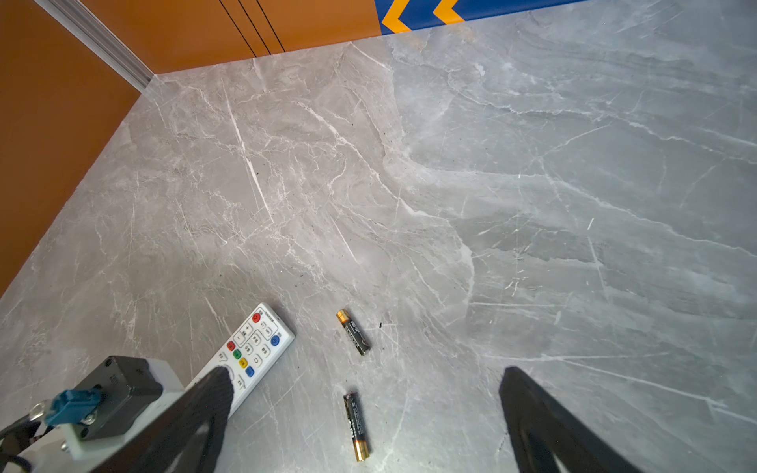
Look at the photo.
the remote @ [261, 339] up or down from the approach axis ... down
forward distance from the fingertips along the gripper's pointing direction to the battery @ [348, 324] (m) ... 0.12
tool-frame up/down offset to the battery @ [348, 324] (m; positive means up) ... -0.10
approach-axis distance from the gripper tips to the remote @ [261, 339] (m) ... 0.13
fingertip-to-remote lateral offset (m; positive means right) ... -0.10
